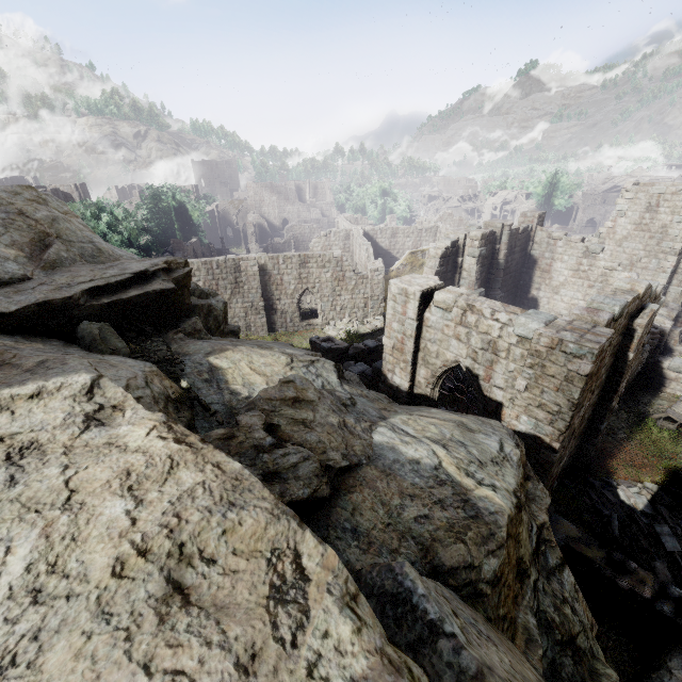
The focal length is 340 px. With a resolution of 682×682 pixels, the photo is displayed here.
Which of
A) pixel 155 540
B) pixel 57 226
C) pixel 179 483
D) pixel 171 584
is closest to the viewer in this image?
pixel 171 584

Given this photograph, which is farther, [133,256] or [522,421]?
[133,256]

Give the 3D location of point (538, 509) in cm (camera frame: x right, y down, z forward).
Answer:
(369, 316, 637)

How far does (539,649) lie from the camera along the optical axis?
407cm

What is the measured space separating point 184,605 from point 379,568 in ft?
5.92

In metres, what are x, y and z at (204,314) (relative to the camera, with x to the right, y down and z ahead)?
(-4.88, -0.93, 12.14)

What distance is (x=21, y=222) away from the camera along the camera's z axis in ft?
29.6

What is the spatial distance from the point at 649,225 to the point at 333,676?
107ft

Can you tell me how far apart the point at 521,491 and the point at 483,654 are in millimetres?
3486

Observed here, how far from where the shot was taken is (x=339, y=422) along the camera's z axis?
5309mm

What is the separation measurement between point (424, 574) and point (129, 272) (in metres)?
9.43

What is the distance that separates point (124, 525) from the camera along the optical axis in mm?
1950

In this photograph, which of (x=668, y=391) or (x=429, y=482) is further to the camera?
(x=668, y=391)

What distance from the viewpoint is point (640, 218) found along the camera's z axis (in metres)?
24.2

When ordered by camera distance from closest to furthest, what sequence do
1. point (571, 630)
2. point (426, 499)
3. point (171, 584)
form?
1. point (171, 584)
2. point (426, 499)
3. point (571, 630)

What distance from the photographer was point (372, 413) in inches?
248

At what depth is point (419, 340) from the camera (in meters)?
11.3

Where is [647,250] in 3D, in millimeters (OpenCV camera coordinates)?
(21829, -6416, 24297)

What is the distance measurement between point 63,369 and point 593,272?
28.5 metres

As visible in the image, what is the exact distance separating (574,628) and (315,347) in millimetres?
12643

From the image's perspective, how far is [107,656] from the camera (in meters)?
1.42

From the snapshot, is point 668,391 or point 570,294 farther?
point 570,294

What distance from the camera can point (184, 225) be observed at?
4700 centimetres
